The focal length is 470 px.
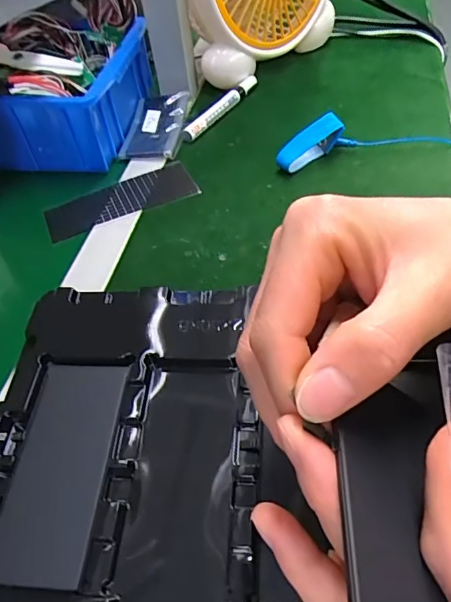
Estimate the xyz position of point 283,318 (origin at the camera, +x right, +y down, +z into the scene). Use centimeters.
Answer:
(1.8, 0.6, 14.7)

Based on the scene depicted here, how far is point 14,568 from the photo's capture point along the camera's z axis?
8.23 inches

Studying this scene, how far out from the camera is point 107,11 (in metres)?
0.526

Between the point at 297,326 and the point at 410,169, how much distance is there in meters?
0.362

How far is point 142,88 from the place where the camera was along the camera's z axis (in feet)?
1.784

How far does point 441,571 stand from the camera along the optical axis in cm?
11.4

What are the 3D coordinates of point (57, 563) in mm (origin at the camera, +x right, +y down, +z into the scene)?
(-75, 118, 210)

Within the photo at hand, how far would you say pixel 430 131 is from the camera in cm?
47.8

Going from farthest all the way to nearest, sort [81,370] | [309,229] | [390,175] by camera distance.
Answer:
[390,175]
[81,370]
[309,229]

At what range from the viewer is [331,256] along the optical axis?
152mm

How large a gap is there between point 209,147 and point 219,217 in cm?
11.1

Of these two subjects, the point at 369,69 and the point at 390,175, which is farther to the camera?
the point at 369,69

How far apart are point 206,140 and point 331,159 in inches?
5.41

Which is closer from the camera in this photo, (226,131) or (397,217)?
(397,217)

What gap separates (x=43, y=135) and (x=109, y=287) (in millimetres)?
199

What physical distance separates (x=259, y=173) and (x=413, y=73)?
265mm

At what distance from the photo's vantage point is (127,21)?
19.41 inches

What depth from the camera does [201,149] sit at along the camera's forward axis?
49.9 cm

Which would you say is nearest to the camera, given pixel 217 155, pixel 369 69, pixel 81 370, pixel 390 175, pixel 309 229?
pixel 309 229

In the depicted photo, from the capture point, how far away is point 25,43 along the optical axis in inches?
20.42

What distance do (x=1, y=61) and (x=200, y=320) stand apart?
1.323 feet

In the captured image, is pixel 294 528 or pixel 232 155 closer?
pixel 294 528

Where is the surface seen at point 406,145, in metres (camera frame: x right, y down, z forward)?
(0.181, -0.155, 0.466)
